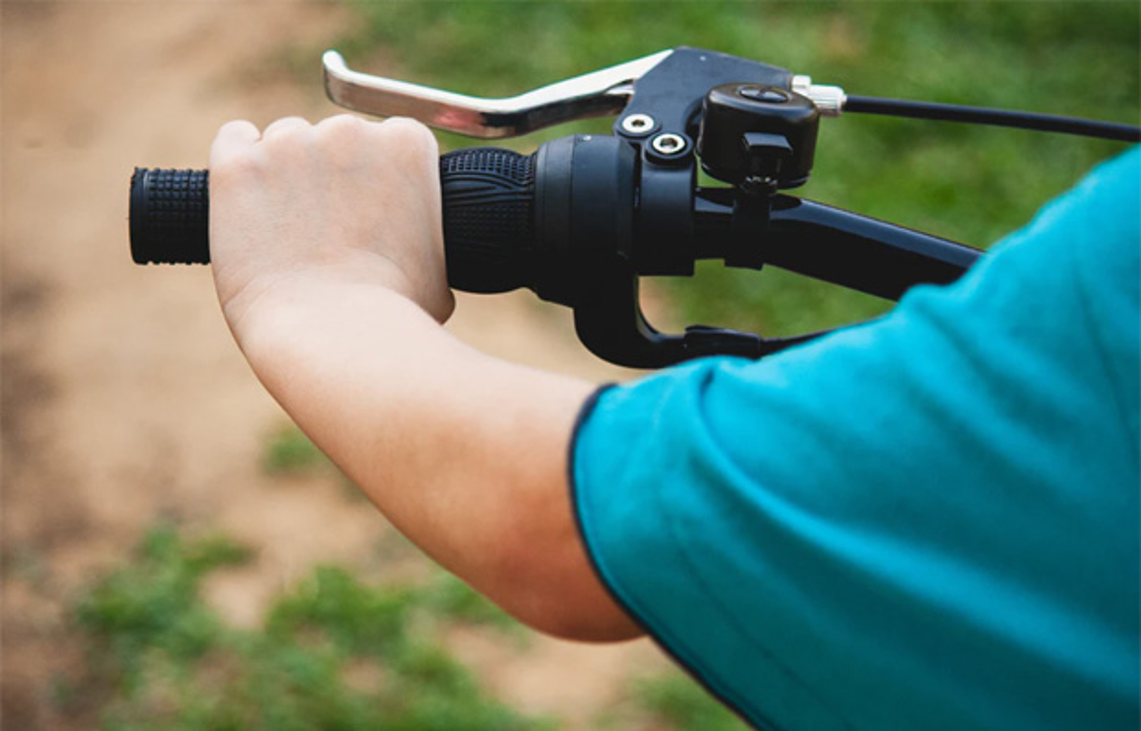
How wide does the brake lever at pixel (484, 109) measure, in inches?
0.5 in

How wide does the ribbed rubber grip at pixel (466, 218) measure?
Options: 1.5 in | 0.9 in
1.5 in

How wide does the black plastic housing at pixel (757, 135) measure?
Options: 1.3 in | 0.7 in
1.3 in

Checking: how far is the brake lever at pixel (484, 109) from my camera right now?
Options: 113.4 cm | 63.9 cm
63.9 cm

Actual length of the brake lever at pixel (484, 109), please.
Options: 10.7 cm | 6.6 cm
10.7 cm

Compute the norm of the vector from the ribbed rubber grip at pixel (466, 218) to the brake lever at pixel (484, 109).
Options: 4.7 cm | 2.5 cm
4.7 cm

